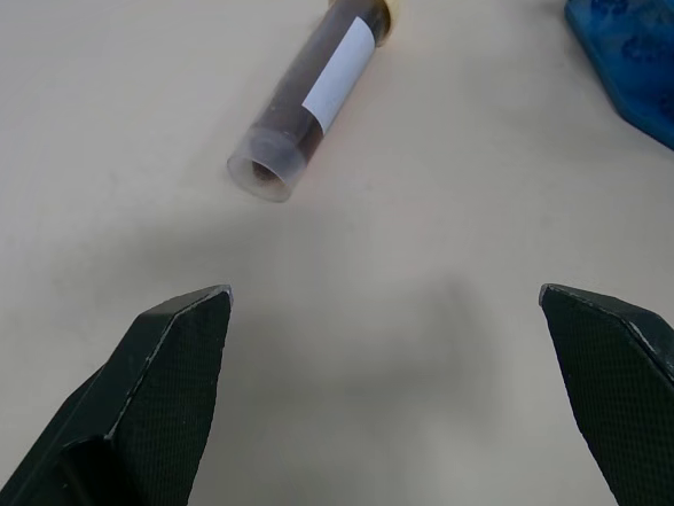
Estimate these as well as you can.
> Depth estimate for point 330,118, please. Roughly is fine.
18 centimetres, roughly.
> Which sits further from the lens, point 260,208 or point 585,390?
Point 260,208, I'd say.
> Work out which of point 283,79 and point 440,304 is closer to the camera.
Point 440,304, it seems.
> how far away is point 109,387 from the camera in this shot
Roughly is fine.
Somewhere near 6 centimetres.
